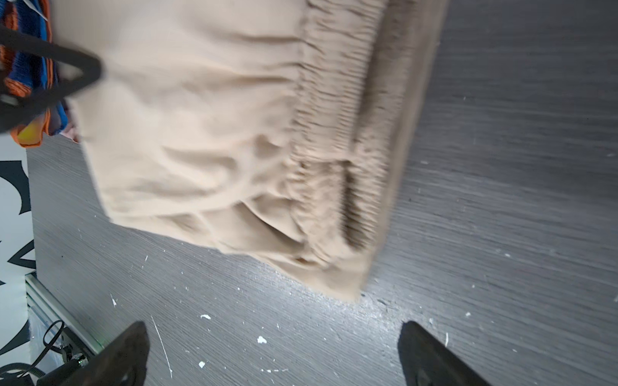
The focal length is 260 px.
Say which is more distant from the camera: pixel (582, 119) or pixel (461, 281).

Pixel (461, 281).

Give an estimate of the distance between pixel (244, 31) and pixel (288, 286).

181 millimetres.

So how far away from us is pixel (244, 31) in this picture?

133 millimetres.

Okay, pixel (541, 357) versus pixel (288, 286): which one's closer to the camera?

Pixel (541, 357).

From this vantage point, how far off is pixel (426, 129)?

164 millimetres.

Report the point-to-point distance between pixel (582, 119) and pixel (426, 129).

65 millimetres.

Quick sanity check: pixel (453, 88) more than 100 millimetres out from the camera?

Yes.

